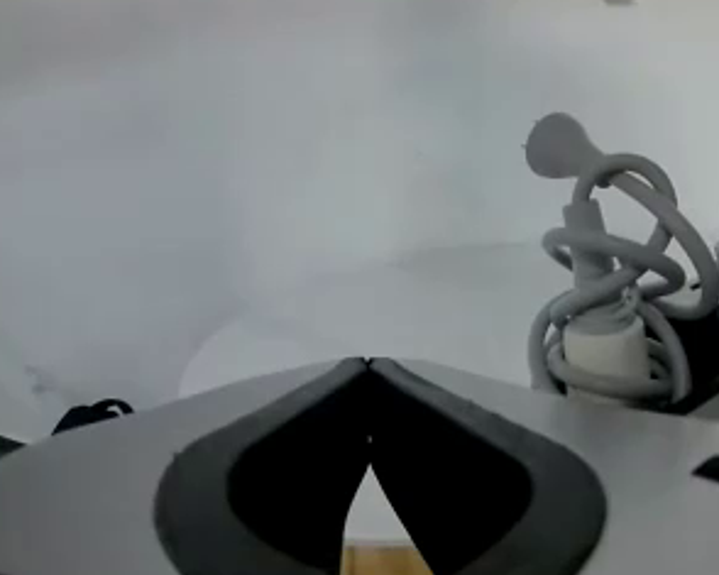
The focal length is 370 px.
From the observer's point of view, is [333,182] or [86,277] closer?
[333,182]

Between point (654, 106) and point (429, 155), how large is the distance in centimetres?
56.4

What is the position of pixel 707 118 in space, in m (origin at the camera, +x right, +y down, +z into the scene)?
(0.874, -0.355, 0.634)

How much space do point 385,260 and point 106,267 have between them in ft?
2.491

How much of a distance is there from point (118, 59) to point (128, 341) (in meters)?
0.771

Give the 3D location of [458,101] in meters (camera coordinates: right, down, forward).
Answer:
(0.211, -0.383, 0.687)

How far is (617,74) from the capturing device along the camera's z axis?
2.051 ft

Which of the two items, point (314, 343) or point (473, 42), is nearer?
point (314, 343)

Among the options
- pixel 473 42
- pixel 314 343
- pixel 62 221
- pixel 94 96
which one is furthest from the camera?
pixel 62 221

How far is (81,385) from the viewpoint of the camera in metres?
1.105

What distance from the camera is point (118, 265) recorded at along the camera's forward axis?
91.7cm

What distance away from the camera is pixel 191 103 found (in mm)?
735

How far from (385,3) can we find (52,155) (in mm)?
982

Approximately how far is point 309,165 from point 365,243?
0.706 ft

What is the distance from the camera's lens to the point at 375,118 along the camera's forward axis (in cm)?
71.7

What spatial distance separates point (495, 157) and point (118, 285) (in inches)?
40.18

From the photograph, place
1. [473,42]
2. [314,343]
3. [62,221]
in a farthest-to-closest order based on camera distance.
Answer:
[62,221] → [473,42] → [314,343]

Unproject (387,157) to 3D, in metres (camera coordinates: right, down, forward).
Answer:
(0.060, -0.273, 0.747)

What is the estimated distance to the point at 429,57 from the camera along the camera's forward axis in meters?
0.655

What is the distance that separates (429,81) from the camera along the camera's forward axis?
67.6 centimetres

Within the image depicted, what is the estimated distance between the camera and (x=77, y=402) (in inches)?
44.93

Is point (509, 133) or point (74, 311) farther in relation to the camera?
point (74, 311)

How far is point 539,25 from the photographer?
603mm
